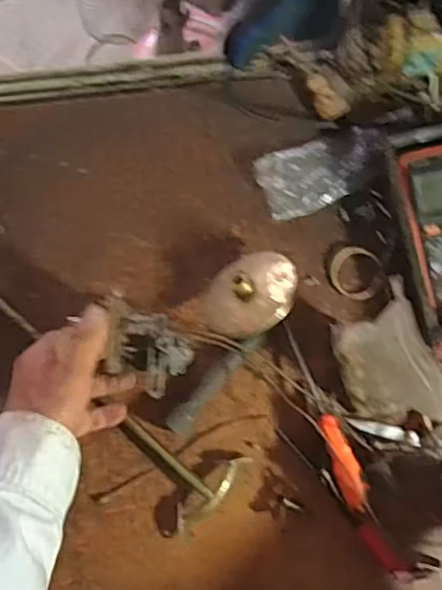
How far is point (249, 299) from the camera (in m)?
0.552
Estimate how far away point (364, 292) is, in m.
0.609
